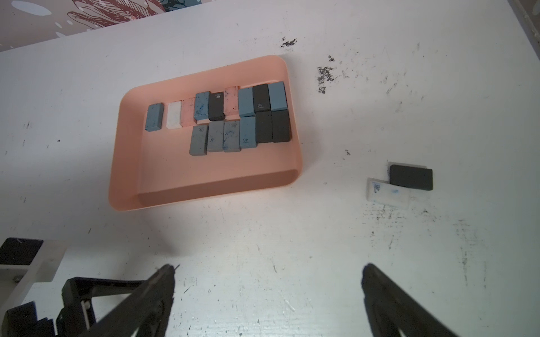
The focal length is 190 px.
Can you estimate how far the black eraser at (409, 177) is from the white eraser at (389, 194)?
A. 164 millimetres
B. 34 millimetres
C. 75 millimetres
B. 34 millimetres
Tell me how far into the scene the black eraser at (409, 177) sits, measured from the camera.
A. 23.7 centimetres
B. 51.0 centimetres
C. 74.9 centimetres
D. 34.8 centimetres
A. 23.7 centimetres
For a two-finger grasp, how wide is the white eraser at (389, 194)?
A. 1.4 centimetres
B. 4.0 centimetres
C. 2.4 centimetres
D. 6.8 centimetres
C. 2.4 centimetres
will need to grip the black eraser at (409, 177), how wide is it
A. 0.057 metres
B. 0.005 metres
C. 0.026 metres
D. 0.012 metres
C. 0.026 metres
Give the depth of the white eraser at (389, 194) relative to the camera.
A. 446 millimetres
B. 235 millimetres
B. 235 millimetres
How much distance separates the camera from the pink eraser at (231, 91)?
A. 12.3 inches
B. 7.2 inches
A. 12.3 inches
